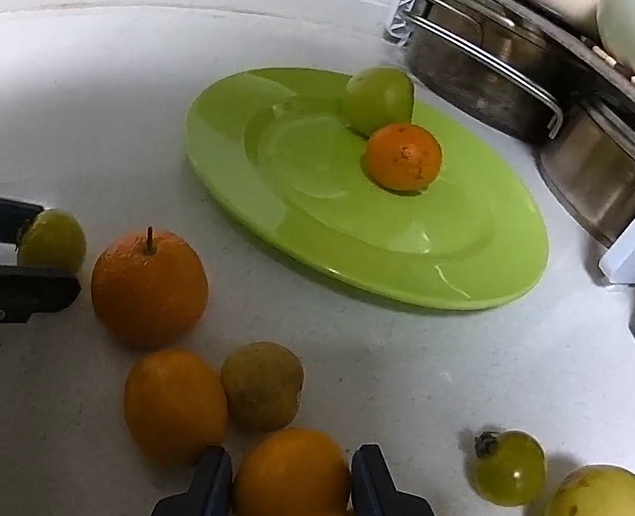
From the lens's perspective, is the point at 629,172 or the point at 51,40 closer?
the point at 629,172

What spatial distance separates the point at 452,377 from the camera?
187 mm

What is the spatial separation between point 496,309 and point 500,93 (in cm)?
26.3

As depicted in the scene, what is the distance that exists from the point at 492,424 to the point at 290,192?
14.7 centimetres

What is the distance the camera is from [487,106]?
41.0 cm

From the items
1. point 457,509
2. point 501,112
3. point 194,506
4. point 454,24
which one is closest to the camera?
point 194,506

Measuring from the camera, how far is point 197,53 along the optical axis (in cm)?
35.1

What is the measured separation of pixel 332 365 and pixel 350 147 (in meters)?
0.16

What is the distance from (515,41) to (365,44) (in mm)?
189

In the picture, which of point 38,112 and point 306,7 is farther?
point 306,7

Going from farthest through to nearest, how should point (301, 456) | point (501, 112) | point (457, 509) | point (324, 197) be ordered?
point (501, 112), point (324, 197), point (457, 509), point (301, 456)

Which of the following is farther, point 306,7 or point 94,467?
point 306,7

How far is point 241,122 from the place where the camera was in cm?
25.8

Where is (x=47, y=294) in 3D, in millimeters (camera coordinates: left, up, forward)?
(93, -10, 139)

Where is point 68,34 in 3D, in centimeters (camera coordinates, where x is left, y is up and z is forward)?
(21.8, 21.5, 33.8)

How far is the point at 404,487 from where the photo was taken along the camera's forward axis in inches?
5.68

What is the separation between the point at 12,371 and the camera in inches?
5.13

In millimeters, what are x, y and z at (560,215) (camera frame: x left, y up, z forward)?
(-199, 41, 340)

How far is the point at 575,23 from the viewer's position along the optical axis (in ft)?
1.07

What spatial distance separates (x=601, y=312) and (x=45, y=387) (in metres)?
0.31

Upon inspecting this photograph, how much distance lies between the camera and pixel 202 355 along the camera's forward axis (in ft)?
0.52

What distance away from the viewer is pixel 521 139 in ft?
1.40

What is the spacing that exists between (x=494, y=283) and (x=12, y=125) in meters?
0.28
